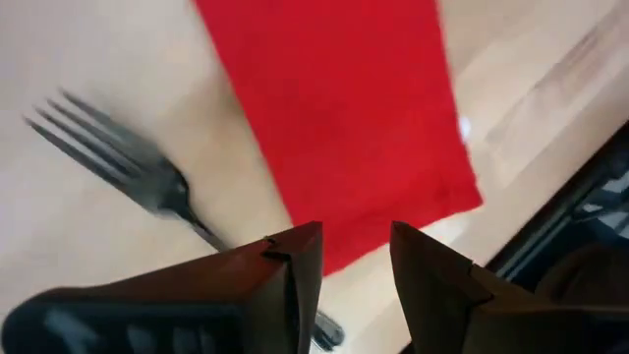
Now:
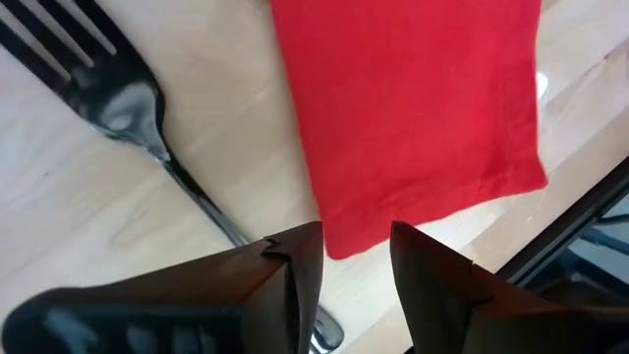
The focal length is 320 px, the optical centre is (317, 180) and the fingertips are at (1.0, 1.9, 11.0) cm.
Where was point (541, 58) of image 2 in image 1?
[466, 105]
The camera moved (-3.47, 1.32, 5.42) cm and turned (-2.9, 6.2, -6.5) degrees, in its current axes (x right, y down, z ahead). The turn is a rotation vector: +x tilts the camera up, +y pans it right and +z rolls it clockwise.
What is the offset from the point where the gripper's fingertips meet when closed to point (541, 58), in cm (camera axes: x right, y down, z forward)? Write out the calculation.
In image 1: (466, 105)
Lens distortion: small
With the camera's turn undone = (466, 105) rotated by (2.9, -6.2, 6.5) degrees = (435, 106)
Shift in x = 435 − 541 = -106 px
Pixels from centre = 435 − 317 = 118 px
Depth = (focal length × move right − pixels from centre × move ahead) / shift = (320 × (-3.47) − 118 × 5.42) / (-106) = (-1110.4 − 639.56) / (-106) = -1749.96 / (-106) = 16.5 cm
Right of the camera ≈ 11.7 cm
Down from the camera ≈ -6.4 cm
From the fingertips = (right, down, depth) − fingertips = (11.7, -6.4, 16.5) − (1.0, 1.9, 11.0) = (10.7, -8.3, 5.5) cm
Is that point where the fingertips would close? no
